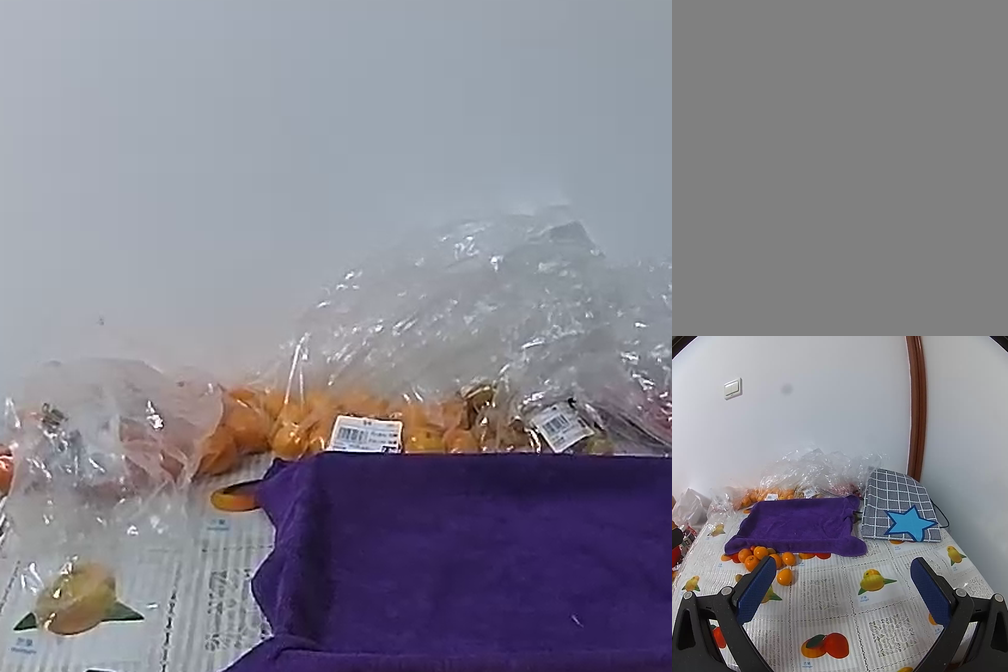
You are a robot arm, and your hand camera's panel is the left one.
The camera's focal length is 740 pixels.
Compare pixel x=536, y=9 with the purple terry towel near x=536, y=572: which one is closer to the camera?
A. pixel x=536, y=9
B. the purple terry towel near x=536, y=572
Answer: B.
Depth-wise, which is further back, pixel x=184, y=201 or pixel x=343, y=545?
A. pixel x=184, y=201
B. pixel x=343, y=545
Answer: A.
which is nearer, pixel x=12, y=636 or pixel x=124, y=547
A. pixel x=124, y=547
B. pixel x=12, y=636
Answer: B.
